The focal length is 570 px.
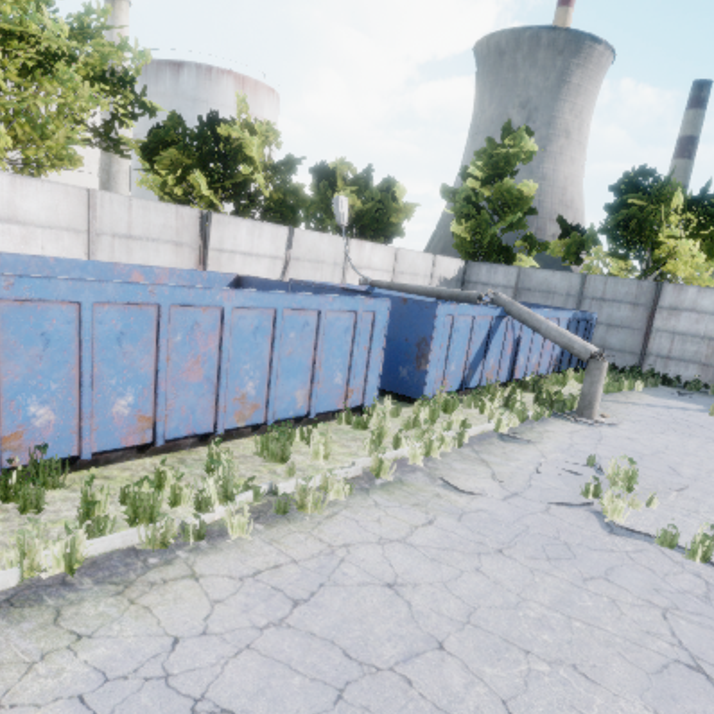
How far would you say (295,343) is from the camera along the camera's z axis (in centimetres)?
930

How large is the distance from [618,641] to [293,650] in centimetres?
282

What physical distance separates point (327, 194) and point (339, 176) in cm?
101

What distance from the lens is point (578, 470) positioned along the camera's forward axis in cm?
934

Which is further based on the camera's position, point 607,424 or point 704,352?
point 704,352

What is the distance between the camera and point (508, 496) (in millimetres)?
7886

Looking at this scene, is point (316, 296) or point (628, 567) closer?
point (628, 567)

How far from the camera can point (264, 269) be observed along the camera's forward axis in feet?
58.0

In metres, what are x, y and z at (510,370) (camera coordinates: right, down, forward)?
(4.34, 0.44, 16.23)

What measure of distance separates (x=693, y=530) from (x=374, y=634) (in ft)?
17.4

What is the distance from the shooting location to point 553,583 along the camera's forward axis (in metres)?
5.57

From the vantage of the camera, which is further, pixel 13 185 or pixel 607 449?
pixel 13 185

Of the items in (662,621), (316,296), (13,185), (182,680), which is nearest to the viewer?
(182,680)

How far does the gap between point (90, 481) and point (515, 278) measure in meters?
23.2

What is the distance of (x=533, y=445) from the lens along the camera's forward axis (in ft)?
35.1

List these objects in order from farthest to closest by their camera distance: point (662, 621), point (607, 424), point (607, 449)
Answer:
point (607, 424) > point (607, 449) > point (662, 621)

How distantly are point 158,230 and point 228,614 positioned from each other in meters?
12.3

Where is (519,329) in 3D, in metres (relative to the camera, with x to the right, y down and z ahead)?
(4.52, -0.71, 16.11)

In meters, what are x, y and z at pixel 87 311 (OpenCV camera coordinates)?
(-3.01, -0.48, 6.52)

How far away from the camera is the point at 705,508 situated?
8378mm

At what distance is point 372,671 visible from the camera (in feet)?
13.0

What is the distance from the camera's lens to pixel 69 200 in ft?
43.0

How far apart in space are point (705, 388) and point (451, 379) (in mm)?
13531
